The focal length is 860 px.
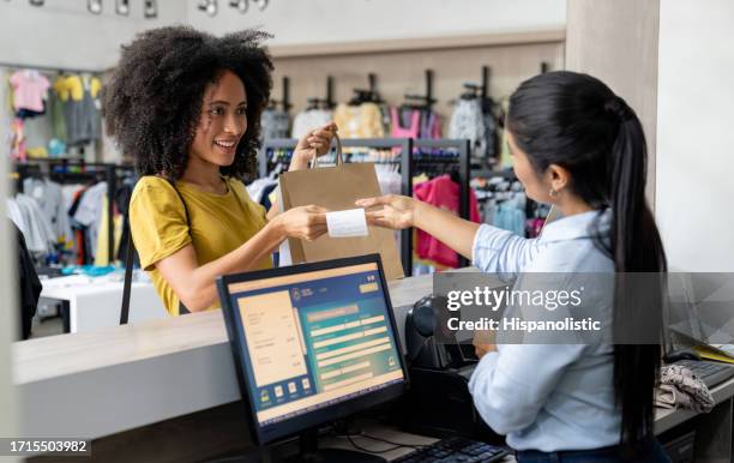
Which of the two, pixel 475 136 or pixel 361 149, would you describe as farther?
pixel 475 136

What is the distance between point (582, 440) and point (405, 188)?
309 centimetres

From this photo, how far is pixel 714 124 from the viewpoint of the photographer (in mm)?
3369

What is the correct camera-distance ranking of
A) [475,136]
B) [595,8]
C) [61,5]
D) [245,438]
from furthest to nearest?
[61,5]
[475,136]
[595,8]
[245,438]

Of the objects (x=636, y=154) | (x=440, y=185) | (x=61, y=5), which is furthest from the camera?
(x=61, y=5)

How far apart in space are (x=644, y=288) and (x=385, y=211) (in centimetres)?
59

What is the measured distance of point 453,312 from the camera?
2107 millimetres

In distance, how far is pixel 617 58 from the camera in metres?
3.14

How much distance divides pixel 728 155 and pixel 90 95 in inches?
321

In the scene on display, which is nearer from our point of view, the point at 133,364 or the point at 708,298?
the point at 133,364

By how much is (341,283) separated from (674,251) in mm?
2135

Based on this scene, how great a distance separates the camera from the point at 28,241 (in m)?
7.80

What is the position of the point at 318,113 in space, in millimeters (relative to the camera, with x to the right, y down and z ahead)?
(-519, -1261, 9234)

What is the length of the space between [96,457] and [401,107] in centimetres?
723

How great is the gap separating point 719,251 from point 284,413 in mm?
2392

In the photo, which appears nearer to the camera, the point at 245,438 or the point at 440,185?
the point at 245,438

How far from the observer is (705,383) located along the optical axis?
7.89 ft

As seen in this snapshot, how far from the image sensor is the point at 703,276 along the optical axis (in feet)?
10.8

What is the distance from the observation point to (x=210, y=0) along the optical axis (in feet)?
24.2

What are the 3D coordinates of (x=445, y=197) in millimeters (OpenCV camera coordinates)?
(458, -199, 5043)

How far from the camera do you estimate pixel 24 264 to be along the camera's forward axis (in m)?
3.62

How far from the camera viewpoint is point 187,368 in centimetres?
156

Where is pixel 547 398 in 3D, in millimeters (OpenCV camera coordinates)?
(309, 287, 1481)
